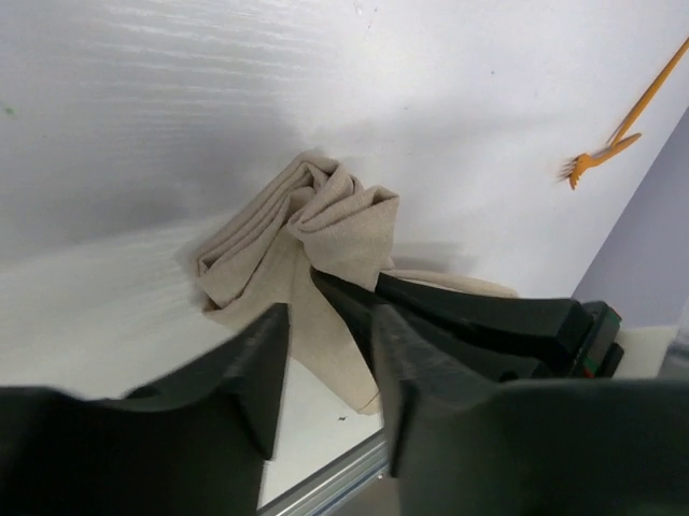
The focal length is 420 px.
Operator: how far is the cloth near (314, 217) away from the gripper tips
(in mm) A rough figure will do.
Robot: The cloth near (314, 217) is located 43 mm from the end effector's fingertips.
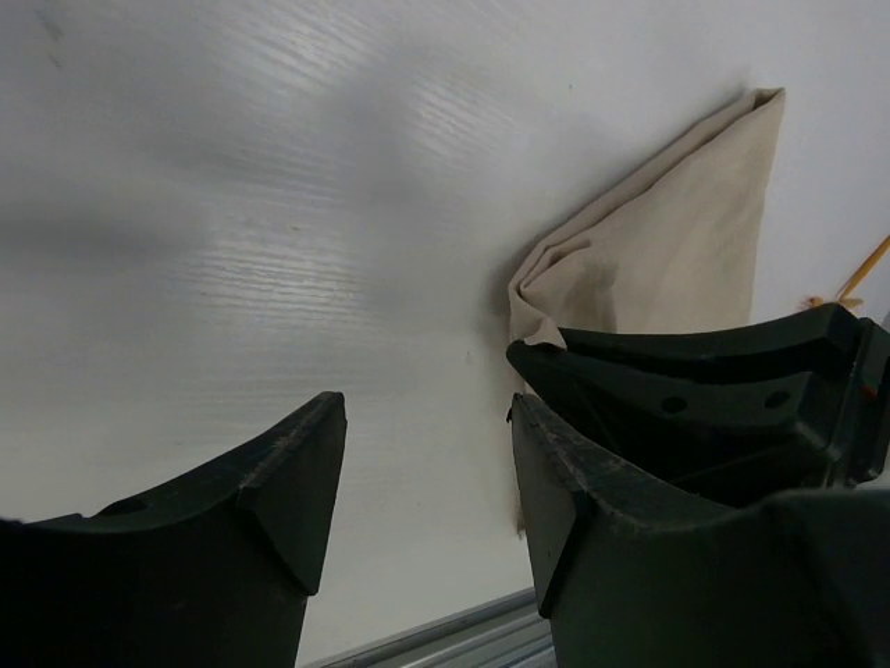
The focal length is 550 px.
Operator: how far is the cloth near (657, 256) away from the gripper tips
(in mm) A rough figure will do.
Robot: The cloth near (657, 256) is located 219 mm from the end effector's fingertips.
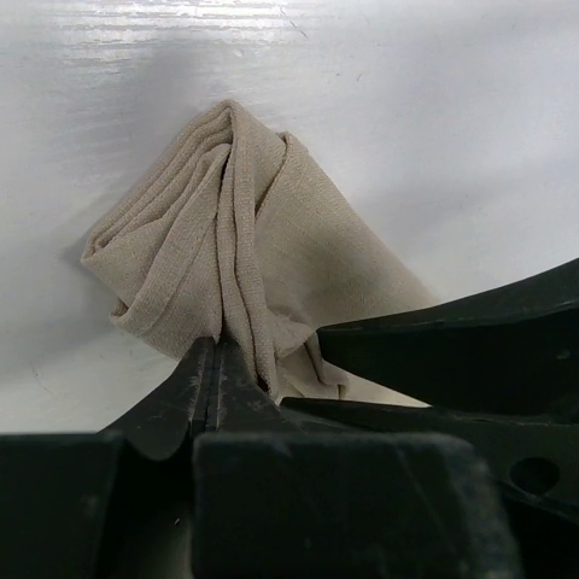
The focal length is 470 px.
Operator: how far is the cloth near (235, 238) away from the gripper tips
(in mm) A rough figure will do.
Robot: The cloth near (235, 238) is located 35 mm from the end effector's fingertips.
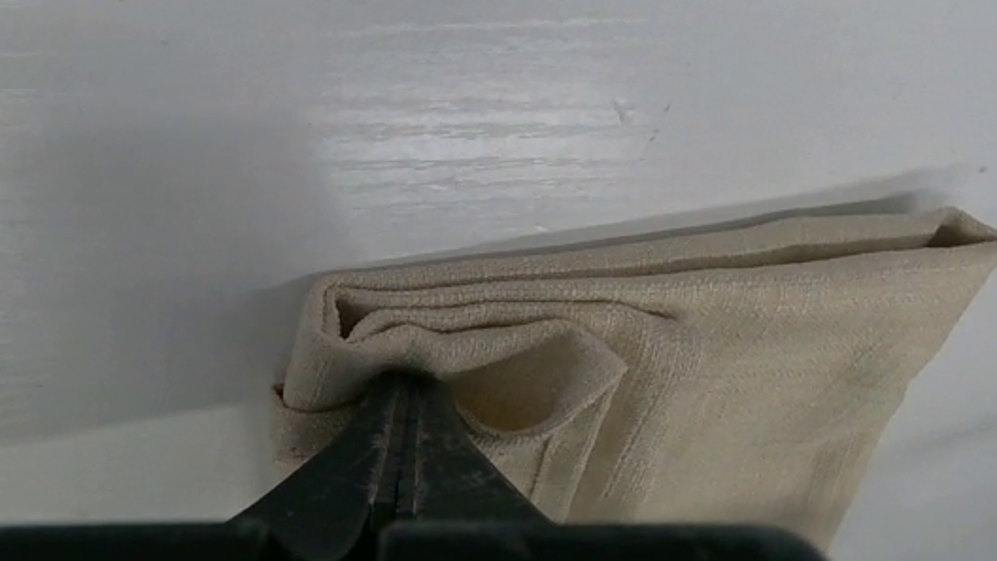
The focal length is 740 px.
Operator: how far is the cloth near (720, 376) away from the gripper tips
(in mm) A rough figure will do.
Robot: The cloth near (720, 376) is located 77 mm from the end effector's fingertips.
